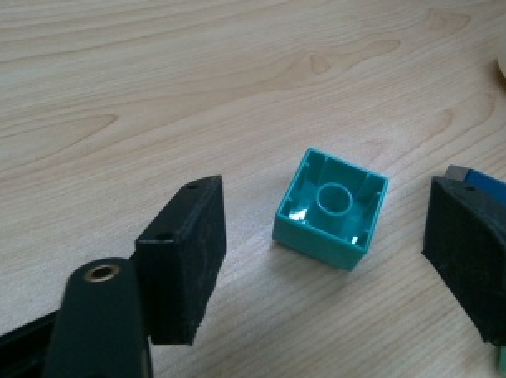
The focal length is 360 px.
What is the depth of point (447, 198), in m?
0.089
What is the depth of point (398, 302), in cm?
13.0
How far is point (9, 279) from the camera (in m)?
0.117
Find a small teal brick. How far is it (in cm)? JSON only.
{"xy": [327, 211], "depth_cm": 12.1}
